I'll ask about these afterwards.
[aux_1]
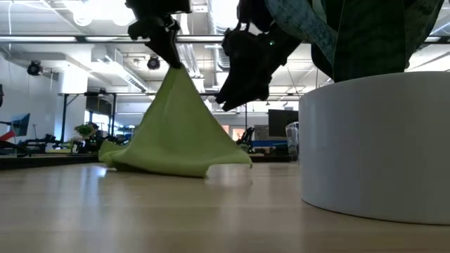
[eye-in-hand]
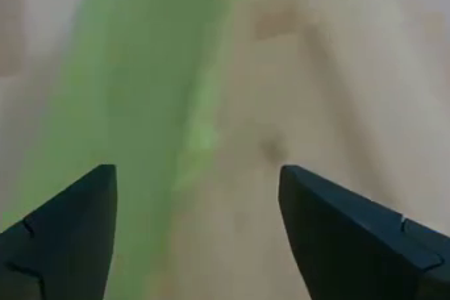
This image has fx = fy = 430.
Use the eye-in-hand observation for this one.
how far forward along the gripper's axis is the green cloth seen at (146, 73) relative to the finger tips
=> Still 5.8in.
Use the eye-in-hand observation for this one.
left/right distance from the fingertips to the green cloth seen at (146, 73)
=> I'd say 0.9in to the left.
